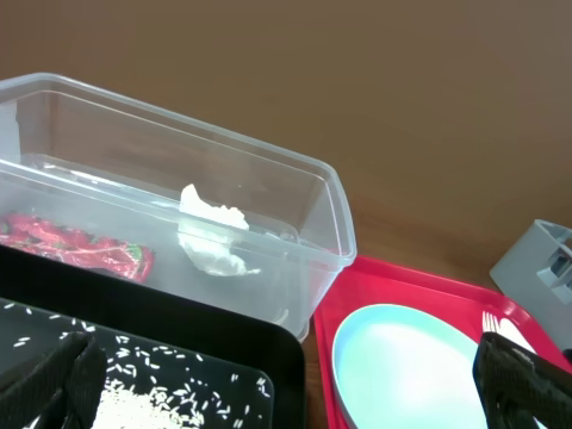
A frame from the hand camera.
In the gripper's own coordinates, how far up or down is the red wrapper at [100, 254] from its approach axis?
9.8 cm down
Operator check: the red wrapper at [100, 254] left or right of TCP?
left
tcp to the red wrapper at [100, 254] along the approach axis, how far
approximately 20.2 cm
